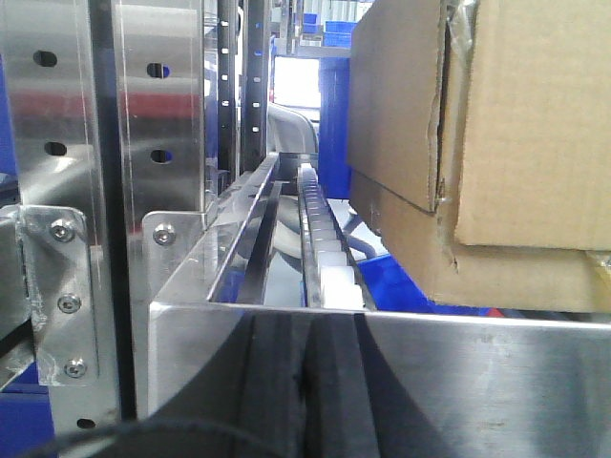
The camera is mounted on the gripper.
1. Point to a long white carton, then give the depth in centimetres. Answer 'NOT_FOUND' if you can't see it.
NOT_FOUND
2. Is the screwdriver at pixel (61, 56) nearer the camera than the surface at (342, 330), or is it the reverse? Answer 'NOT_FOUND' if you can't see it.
NOT_FOUND
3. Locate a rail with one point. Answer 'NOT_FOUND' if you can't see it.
(496, 382)
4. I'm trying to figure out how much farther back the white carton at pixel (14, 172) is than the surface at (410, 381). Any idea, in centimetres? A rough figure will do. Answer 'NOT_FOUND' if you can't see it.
NOT_FOUND
